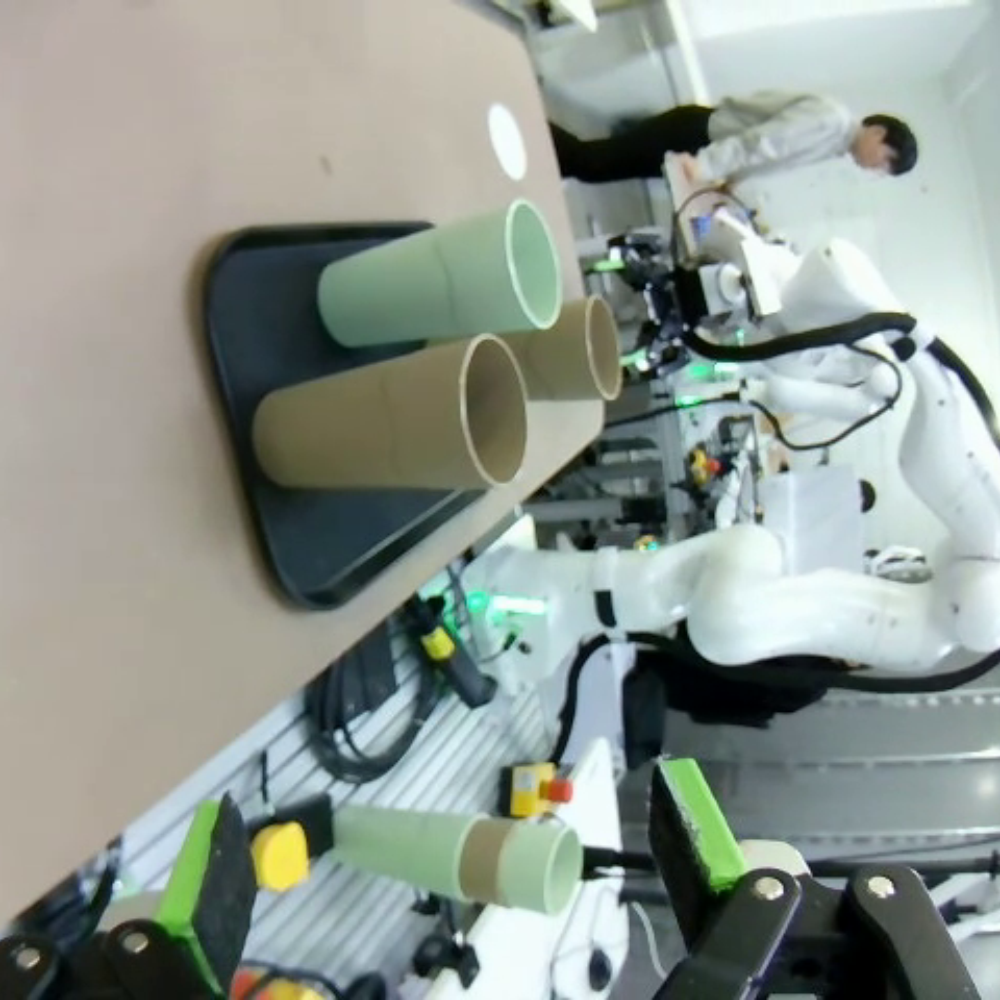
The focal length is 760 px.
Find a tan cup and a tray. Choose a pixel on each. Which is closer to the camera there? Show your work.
Tan cup: pixel (432, 417), depth ≈ 39.3 cm
Tray: pixel (330, 540), depth ≈ 53.9 cm
Depths: 39.3 < 53.9
Closer: tan cup
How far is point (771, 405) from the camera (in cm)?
213.3
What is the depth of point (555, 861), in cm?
66.2
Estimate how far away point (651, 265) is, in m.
0.716
